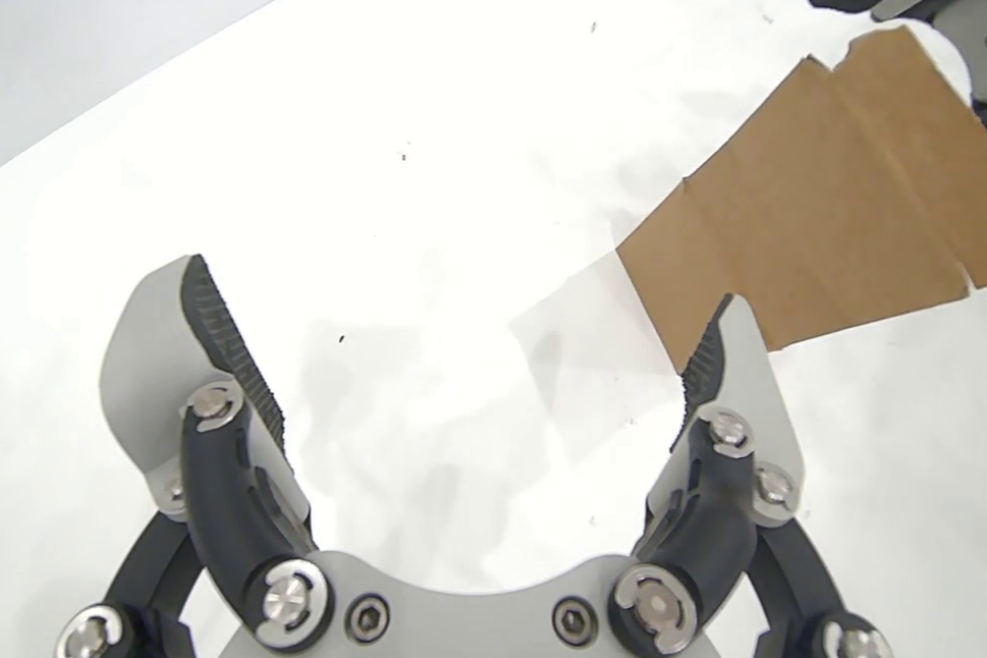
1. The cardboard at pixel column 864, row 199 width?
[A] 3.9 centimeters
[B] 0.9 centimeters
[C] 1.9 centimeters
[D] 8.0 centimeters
[D]
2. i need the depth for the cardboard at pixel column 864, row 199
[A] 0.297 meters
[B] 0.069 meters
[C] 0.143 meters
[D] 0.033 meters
[C]
